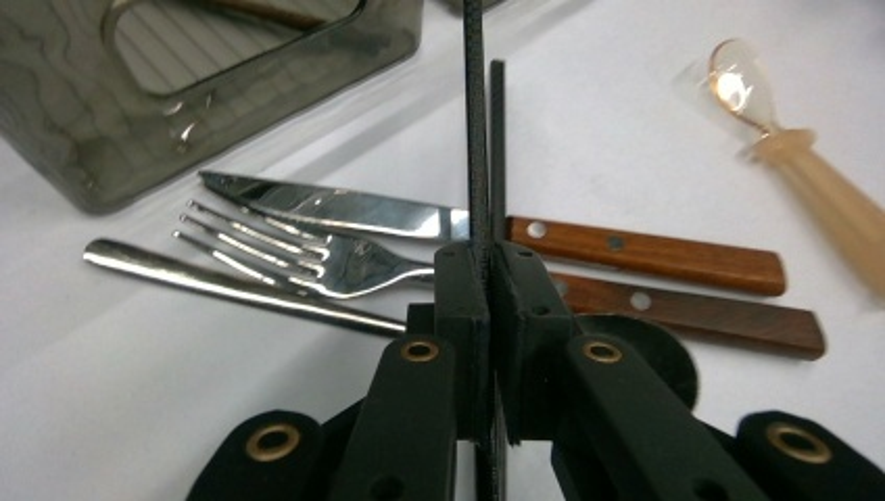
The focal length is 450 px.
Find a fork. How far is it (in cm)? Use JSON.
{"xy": [332, 266], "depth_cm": 14.8}
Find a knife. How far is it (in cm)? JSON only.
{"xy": [739, 268], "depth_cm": 15.4}
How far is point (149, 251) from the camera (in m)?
0.146
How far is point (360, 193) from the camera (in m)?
0.160
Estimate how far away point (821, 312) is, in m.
0.161
